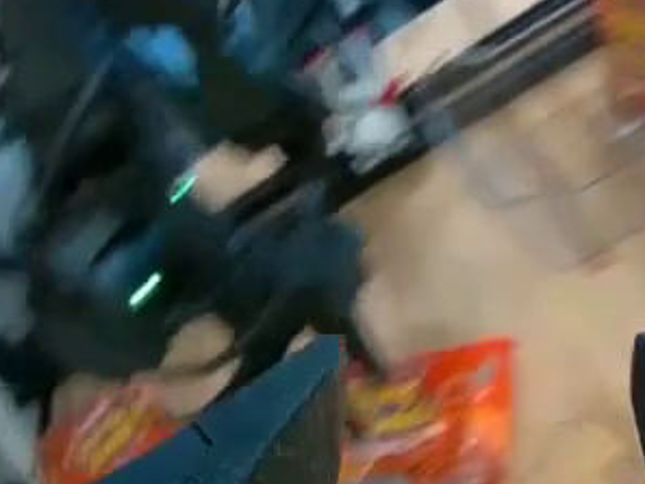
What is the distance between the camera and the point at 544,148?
570 millimetres

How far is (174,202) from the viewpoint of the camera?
1.361 ft

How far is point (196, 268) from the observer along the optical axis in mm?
418

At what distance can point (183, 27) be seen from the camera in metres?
0.540

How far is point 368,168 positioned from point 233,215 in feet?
0.488

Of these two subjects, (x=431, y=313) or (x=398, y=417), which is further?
(x=431, y=313)

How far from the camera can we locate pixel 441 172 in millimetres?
622

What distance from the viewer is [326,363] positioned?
95 millimetres

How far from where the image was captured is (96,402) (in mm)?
667

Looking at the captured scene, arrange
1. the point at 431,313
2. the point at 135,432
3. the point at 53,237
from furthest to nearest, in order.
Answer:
the point at 135,432, the point at 431,313, the point at 53,237

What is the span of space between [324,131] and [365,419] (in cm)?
26.0

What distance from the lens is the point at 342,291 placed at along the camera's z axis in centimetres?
42.5

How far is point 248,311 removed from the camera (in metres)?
0.433

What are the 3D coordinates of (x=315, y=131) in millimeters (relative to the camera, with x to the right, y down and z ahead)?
(-3, -95, 619)

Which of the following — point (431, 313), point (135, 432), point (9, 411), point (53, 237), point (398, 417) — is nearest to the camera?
point (53, 237)

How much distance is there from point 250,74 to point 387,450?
29.7 cm

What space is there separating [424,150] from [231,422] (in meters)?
0.589

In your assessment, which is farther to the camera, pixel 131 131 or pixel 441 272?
pixel 441 272

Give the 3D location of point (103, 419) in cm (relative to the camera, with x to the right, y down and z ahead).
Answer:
(-18.7, 15.5, 64.9)

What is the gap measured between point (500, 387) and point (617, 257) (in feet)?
0.428

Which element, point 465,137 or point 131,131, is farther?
point 465,137

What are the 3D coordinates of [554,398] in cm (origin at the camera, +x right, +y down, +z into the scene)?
(15.7, 10.6, 45.7)

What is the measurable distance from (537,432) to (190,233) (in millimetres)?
255
